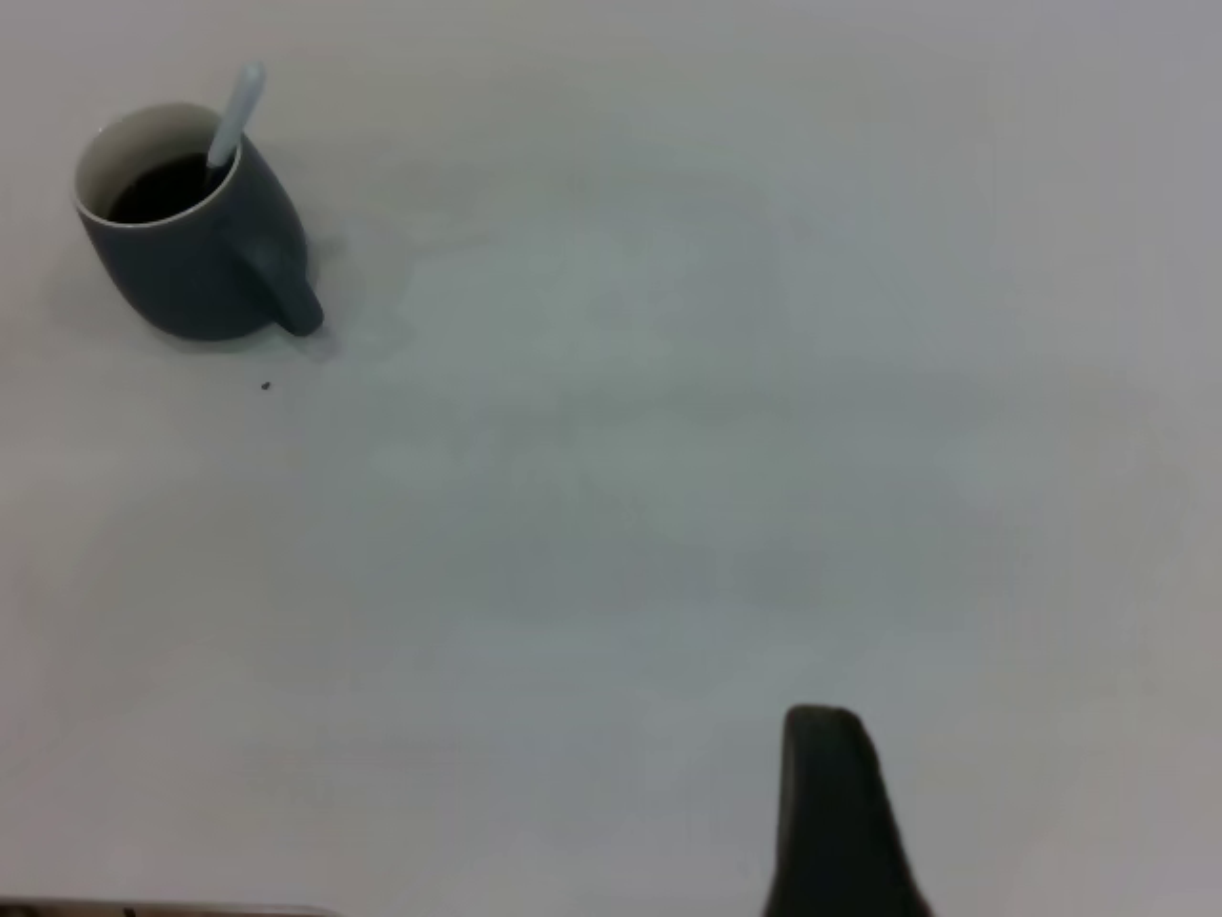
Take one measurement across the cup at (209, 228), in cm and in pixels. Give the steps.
Real size ~ 9.3 cm
Edges: (111, 277), (284, 191)
Size in the image = sqrt((284 - 111)**2 + (277 - 191)**2) = 193 px
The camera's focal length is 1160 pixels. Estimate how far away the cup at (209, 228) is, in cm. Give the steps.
Distance = focal length * real size / size in the image = 1160 * 9.3 / 193 = 55.9 cm
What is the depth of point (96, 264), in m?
0.633
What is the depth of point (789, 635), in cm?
50.3
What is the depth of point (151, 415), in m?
0.582
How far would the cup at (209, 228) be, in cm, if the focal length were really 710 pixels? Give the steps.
Distance = focal length * real size / size in the image = 710 * 9.3 / 193 = 34.2 cm
